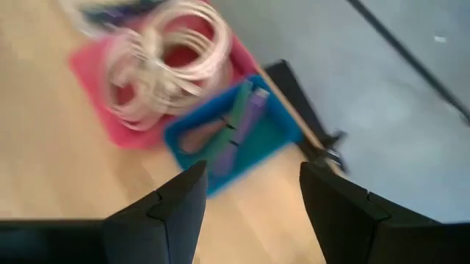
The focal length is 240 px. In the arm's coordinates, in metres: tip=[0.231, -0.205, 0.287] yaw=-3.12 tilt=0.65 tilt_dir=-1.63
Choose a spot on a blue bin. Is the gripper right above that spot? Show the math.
Blue bin: pixel (276, 131)
Spot straight below the gripper: (229, 193)
Error right in the picture ≈ 0.082 m
Error up in the picture ≈ 0.107 m
Picture right, in the arm's axes = (cos(yaw), sin(yaw)) = (cos(-3.12), sin(-3.12)) = (-1.000, -0.022)
Picture up, in the arm's axes = (-sin(yaw), cos(yaw)) = (0.022, -1.000)
Move = error right × picture right + error up × picture up = 0.082 × (-1.000, -0.022) + 0.107 × (0.022, -1.000) = (-0.080, -0.109) m
New position = tip + move = (0.231, -0.205) + (-0.080, -0.109) = (0.151, -0.314) m
Distance to move = √((-0.080)² + (-0.109)²) = 0.135 m
Lined up (within 0.02 m)? 0.135 ≥ 0.02, so no
